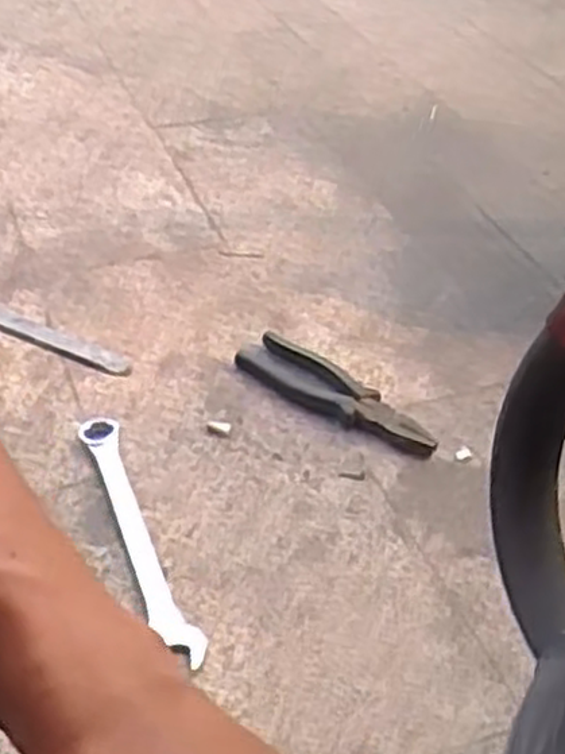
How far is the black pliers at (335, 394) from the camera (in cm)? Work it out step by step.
Opposite edges: (242, 347), (438, 444)
Physical size across the view: about 18.7 cm
Apparent size = sqrt((438 - 242)^2 + (444 - 347)^2) = 219 px
Focal length: about 960 px
Distance = focal length * physical size / apparent size = 960 * 18.7 / 219 = 82.0 cm
